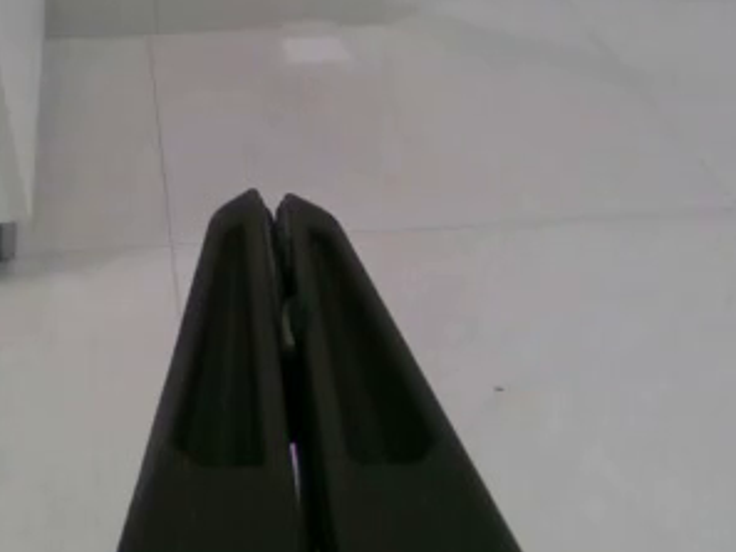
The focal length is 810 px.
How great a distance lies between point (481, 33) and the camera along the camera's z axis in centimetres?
139.7

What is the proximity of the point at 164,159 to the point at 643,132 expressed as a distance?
700mm

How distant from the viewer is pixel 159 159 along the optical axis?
1.080 m

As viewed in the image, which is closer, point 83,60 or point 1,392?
point 1,392

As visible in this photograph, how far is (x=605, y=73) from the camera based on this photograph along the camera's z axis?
135.6 centimetres

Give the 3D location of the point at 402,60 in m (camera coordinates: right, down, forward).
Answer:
(0.049, -0.346, 1.315)

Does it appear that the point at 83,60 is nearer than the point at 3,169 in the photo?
No

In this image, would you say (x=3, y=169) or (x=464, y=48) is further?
(x=464, y=48)

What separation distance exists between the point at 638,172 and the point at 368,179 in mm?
380

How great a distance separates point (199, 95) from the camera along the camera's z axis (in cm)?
119.0

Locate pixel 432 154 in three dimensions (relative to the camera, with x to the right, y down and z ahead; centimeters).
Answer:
(8.4, -17.1, 116.9)

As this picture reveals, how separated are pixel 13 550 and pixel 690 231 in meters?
0.905

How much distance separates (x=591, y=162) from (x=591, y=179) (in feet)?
0.123

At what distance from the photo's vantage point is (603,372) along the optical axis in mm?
953

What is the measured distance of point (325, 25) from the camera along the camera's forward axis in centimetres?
135.5

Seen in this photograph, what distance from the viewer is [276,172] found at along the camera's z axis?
110.0 cm

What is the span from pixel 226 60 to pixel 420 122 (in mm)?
323

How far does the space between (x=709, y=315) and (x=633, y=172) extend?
25.3cm

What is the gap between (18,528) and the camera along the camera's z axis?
0.713 metres

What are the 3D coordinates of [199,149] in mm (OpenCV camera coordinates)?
(-240, -177, 1108)

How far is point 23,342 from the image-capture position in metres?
0.848
